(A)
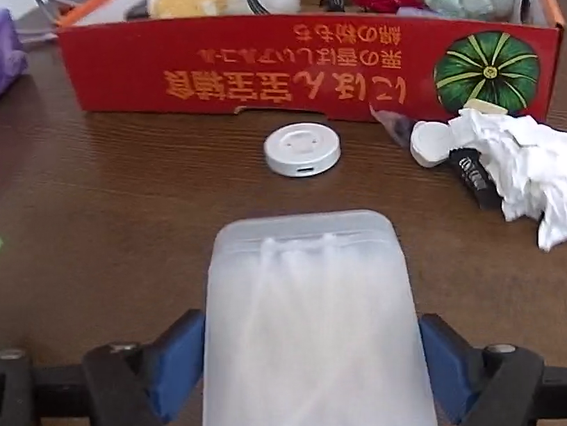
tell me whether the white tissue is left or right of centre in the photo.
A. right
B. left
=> A.
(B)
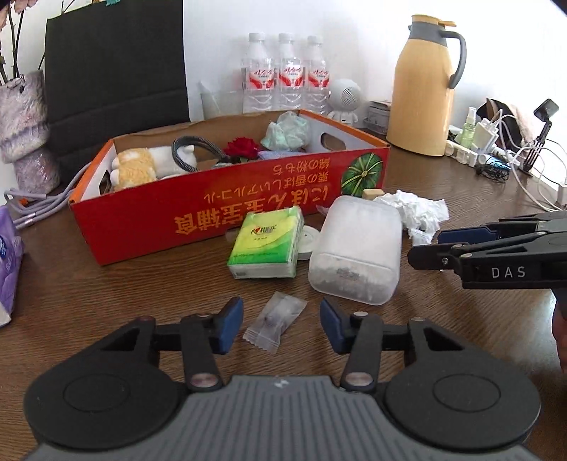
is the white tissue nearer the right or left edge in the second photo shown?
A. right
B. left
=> A.
